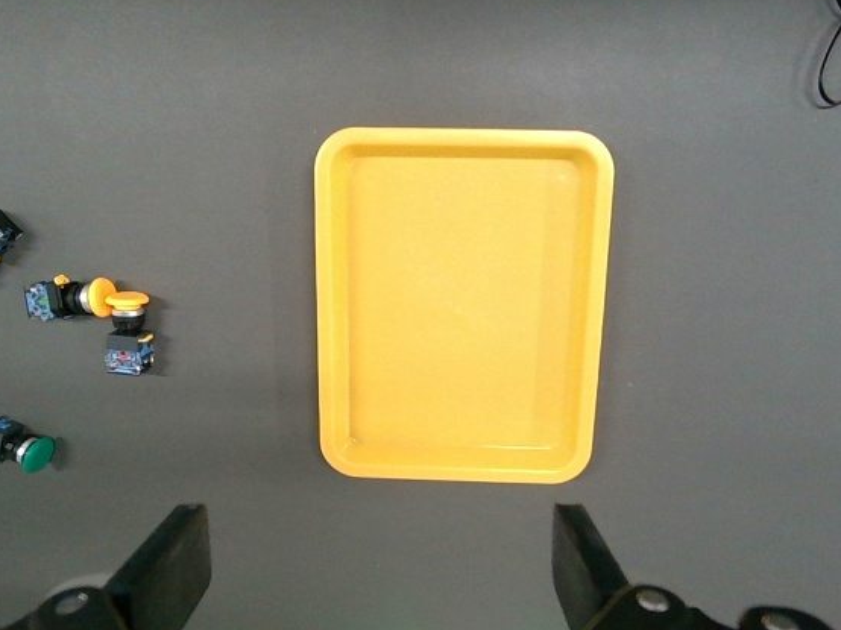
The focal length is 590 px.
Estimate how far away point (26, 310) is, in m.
0.602
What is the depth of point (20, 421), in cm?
62.8
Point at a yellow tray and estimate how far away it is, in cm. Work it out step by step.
Location: (465, 301)
Opposite edges: (457, 480), (465, 129)
Apparent size = sqrt((465 - 457)**2 + (480 - 129)**2) = 351 px
True size ~ 33.2 cm
Distance from the camera = focal length * true size / apparent size = 590 * 33.2 / 351 = 55.8 cm
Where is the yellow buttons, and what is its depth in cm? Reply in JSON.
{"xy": [70, 296], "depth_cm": 57.0}
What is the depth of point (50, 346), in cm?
60.9
